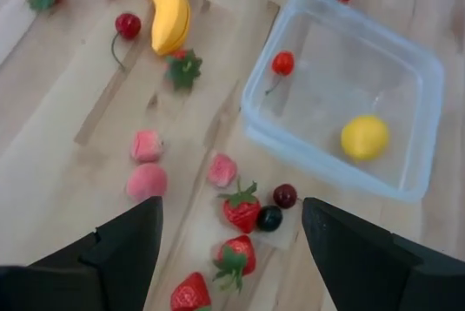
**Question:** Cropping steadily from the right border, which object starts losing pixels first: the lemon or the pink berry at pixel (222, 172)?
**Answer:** the lemon

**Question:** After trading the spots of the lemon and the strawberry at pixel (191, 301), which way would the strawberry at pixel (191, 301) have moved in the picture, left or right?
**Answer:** right

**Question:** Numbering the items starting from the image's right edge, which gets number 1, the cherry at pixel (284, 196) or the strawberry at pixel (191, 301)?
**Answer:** the cherry

